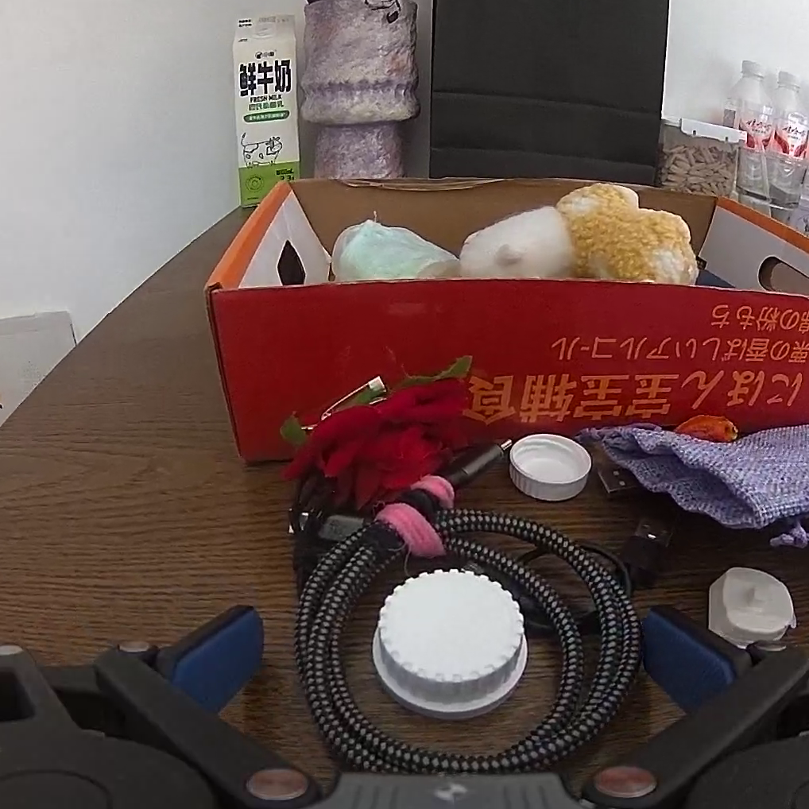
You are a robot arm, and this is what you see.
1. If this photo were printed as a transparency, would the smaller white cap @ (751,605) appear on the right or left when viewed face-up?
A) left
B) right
B) right
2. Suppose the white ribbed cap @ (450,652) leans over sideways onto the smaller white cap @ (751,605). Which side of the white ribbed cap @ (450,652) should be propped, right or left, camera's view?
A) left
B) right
B) right
